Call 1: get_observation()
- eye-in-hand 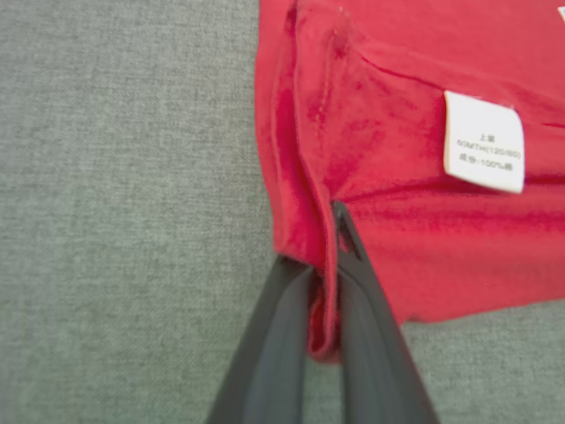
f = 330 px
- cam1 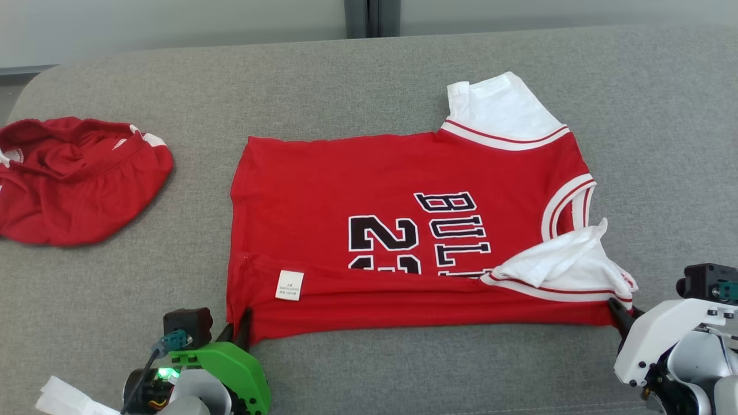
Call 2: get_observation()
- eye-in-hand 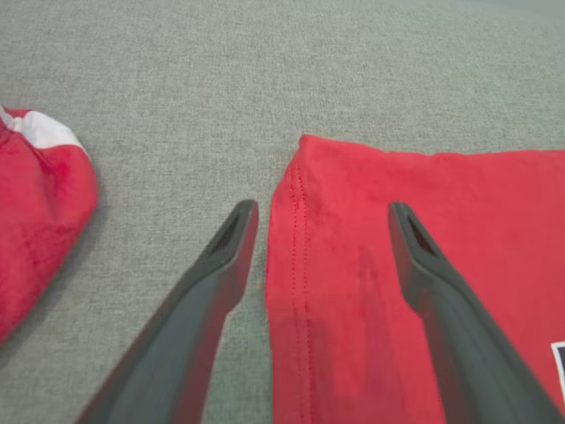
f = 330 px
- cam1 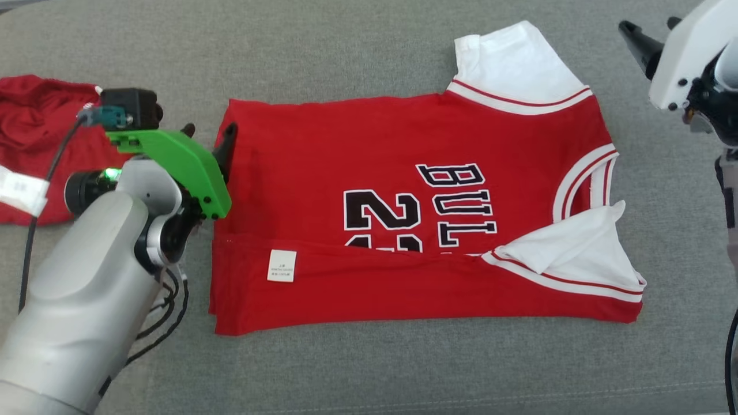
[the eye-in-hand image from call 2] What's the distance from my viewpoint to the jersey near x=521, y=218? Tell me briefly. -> Somewhere near 17.3 centimetres.
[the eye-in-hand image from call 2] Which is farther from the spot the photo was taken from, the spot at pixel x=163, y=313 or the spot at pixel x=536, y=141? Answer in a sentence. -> The spot at pixel x=536, y=141 is the more distant one.
